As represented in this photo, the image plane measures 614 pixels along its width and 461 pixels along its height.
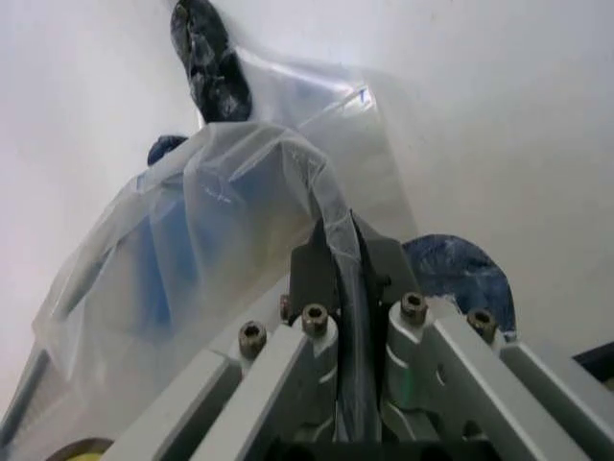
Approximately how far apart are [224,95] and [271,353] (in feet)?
1.03

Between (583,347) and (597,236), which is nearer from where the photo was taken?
(597,236)

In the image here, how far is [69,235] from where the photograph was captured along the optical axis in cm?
45.5

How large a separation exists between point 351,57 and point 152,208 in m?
0.26

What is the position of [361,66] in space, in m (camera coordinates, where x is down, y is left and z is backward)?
(-0.136, -0.063, -0.341)

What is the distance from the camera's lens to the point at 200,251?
0.16 m

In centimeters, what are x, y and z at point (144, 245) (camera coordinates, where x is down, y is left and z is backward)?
(0.5, 8.6, -16.8)

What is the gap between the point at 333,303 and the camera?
84 mm

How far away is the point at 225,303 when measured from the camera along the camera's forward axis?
0.17m

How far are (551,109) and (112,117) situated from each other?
511 millimetres

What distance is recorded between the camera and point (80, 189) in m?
0.43

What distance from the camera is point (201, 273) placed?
0.17 metres

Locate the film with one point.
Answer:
(331, 217)

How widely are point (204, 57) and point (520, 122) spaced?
1.153 feet

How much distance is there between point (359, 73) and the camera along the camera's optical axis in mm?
336

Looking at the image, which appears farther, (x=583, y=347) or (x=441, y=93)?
(x=583, y=347)

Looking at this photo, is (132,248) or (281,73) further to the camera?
(281,73)

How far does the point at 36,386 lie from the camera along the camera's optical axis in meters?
0.18
